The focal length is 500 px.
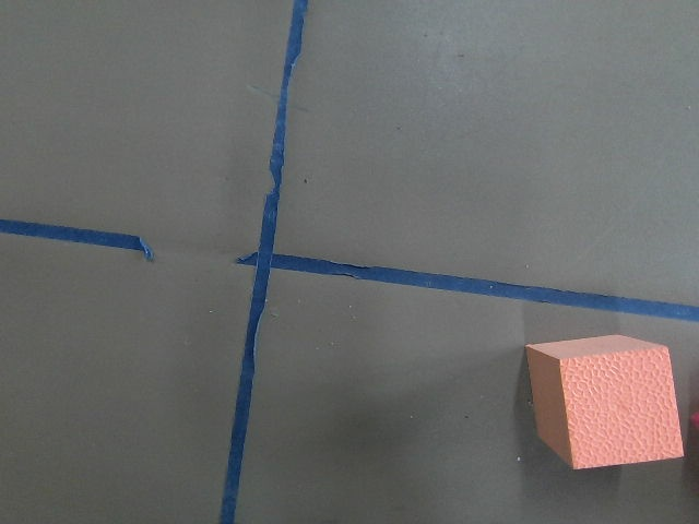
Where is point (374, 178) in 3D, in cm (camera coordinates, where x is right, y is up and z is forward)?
(1.6, 5.6, 34.4)

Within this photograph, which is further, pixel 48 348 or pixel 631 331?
pixel 48 348

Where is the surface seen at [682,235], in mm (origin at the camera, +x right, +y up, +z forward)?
(217, 17, 331)

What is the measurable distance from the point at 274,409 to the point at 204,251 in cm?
11.9

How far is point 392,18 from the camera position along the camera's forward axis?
34.7 centimetres

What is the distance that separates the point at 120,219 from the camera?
0.353m

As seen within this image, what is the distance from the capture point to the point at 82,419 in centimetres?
35.0

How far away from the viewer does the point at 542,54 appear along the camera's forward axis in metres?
0.340

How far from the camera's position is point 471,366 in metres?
0.336

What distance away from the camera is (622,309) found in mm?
331

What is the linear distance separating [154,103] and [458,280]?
0.244 m

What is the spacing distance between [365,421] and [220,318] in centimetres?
12.1

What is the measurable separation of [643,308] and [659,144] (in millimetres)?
109

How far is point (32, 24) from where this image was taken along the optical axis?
14.25 inches

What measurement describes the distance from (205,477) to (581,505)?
25.0 cm

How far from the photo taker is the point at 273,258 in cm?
34.6

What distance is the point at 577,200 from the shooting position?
13.20 inches

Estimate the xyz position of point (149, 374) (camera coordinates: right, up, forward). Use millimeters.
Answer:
(-139, -79, 349)

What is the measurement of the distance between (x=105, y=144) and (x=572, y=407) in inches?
13.57
